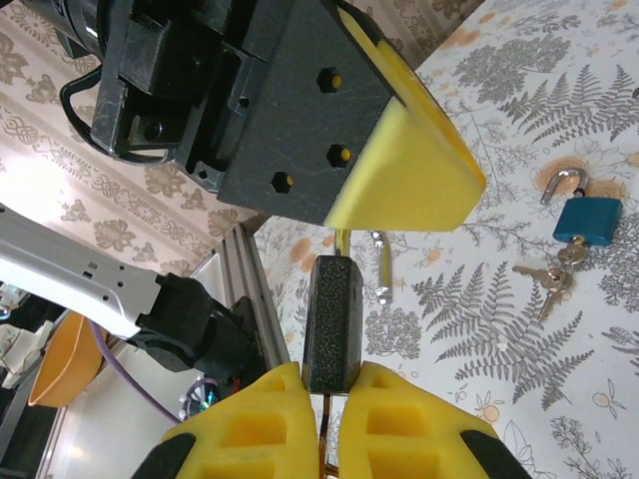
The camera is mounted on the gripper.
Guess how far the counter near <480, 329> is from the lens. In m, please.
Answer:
about 0.308 m
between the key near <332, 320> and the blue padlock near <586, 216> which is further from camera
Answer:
the blue padlock
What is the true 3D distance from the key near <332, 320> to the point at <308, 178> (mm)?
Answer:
about 38 mm
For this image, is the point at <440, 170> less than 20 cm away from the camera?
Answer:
yes
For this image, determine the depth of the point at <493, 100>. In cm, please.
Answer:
about 45.3 cm
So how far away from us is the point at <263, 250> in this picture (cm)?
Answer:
about 62.5 cm
